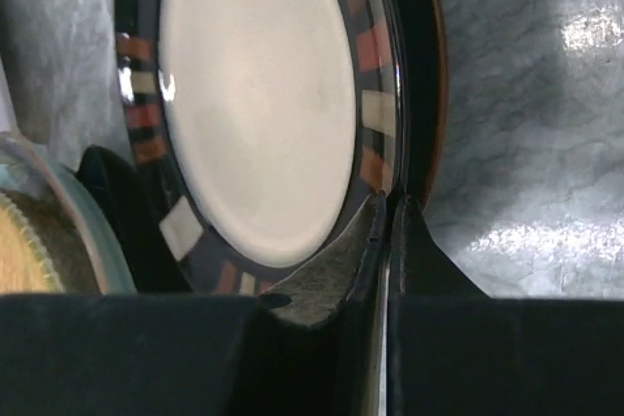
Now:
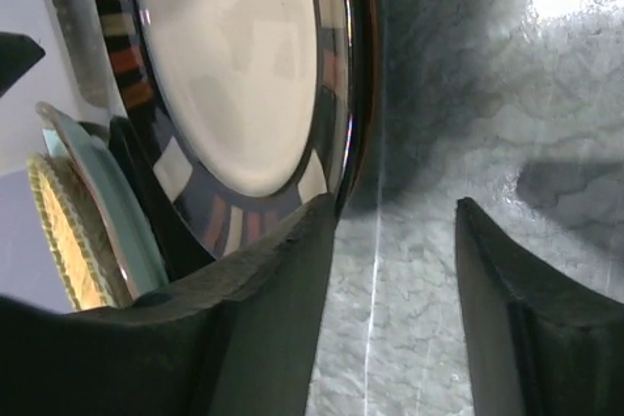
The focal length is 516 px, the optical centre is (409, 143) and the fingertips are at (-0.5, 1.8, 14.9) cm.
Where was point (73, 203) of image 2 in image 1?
[40, 236]
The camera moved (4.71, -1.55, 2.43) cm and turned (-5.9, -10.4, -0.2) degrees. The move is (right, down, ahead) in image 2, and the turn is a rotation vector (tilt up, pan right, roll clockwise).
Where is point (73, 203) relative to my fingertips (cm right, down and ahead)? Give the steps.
Same point in image 1: (40, 236)
Lens distortion: small
Corrected for the turn = (40, 236) rotated by (5.9, 10.4, 0.2) degrees = (170, 174)
Shift in x = 170 - 73 = 97 px
Pixels from centre = 170 - 409 = -239 px
Depth = (focal length × move right - pixels from centre × move ahead) / shift = (516 × 4.71 - (-239) × 2.43) / 97 = (2430.36 - (-580.77)) / 97 = 3011.13 / 97 = 31.0 cm
Right of the camera ≈ -20.4 cm
Down from the camera ≈ 3.7 cm
From the fingertips = (right, down, depth) - fingertips = (-20.4, 3.7, 31.0) - (-0.5, 1.8, 14.9) = (-19.9, 1.9, 16.1) cm
Between the fingers? no
